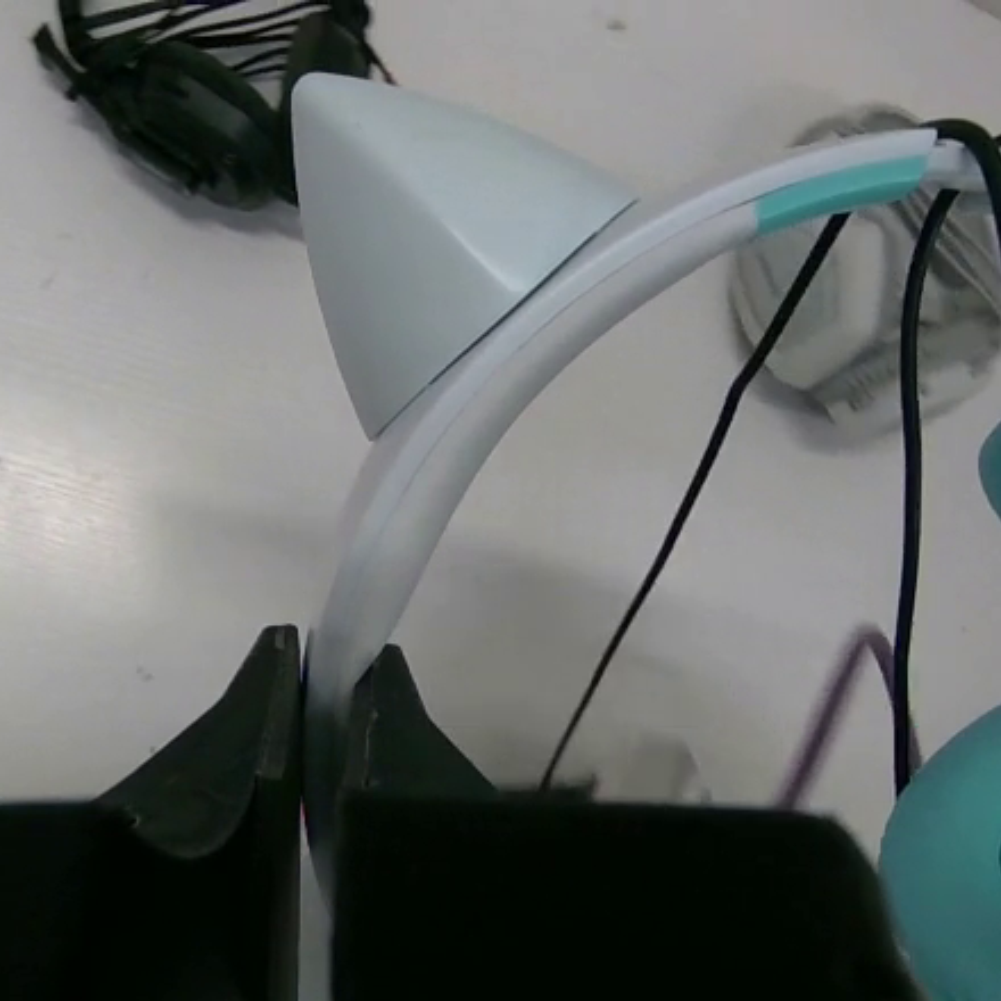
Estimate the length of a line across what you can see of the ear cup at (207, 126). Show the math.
Actual span ≈ 5.0 cm
Edge pixels: (178, 158), (249, 81)
Span in pixels = √((249 − 178)² + (158 − 81)²) = 105 px
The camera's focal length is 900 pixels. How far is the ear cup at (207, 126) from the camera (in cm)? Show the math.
Depth = focal length × actual span ÷ span in pixels = 900 × 5.0 ÷ 105 = 42.9 cm
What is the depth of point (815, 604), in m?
0.597
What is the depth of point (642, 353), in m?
0.565
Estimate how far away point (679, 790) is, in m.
0.560
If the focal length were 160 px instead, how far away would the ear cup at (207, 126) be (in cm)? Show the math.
Depth = focal length × actual span ÷ span in pixels = 160 × 5.0 ÷ 105 = 7.6 cm
